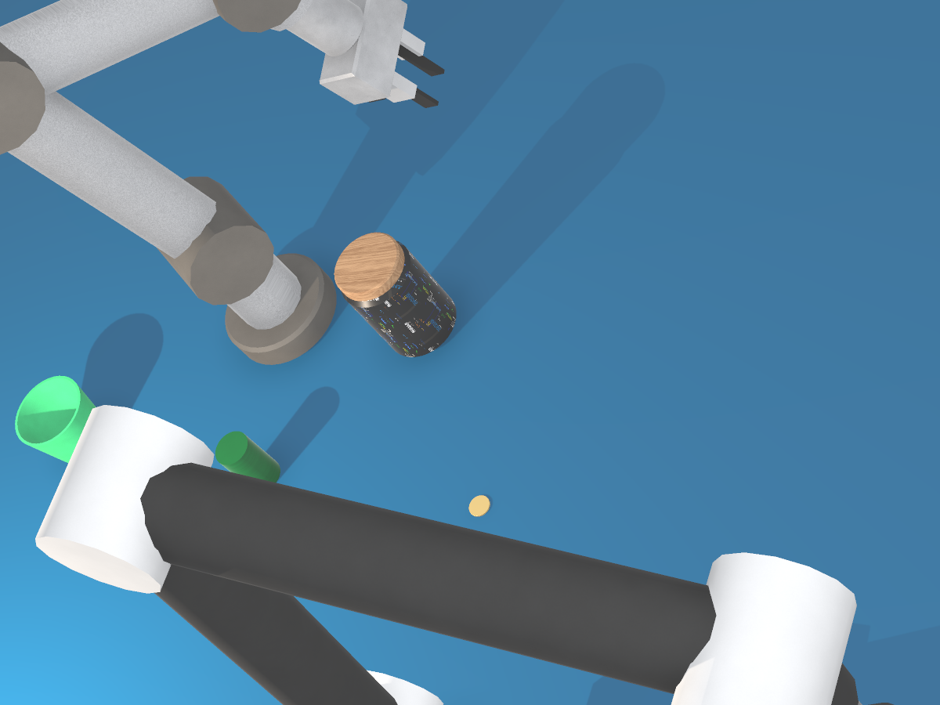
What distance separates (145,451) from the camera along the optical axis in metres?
1.174

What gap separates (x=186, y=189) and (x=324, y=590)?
0.860 meters

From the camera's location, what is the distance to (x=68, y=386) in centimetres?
211.0

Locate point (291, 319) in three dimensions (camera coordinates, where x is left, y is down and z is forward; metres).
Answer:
(0.191, -0.036, 2.053)

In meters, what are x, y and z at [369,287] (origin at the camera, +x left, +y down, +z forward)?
(0.099, -0.064, 1.894)

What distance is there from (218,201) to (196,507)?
84.9 centimetres

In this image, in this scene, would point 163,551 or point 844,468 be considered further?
point 844,468

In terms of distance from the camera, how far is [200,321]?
2164 mm

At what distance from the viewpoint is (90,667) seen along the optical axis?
6.509 ft

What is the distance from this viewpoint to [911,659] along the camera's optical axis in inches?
62.51

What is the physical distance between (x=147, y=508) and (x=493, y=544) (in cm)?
21.6

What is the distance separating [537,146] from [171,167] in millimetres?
503

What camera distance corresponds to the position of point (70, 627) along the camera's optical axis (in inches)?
79.71

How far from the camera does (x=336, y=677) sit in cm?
145.8

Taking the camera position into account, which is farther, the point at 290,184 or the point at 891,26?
the point at 290,184

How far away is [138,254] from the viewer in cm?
226.7

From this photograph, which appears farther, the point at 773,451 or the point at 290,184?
the point at 290,184
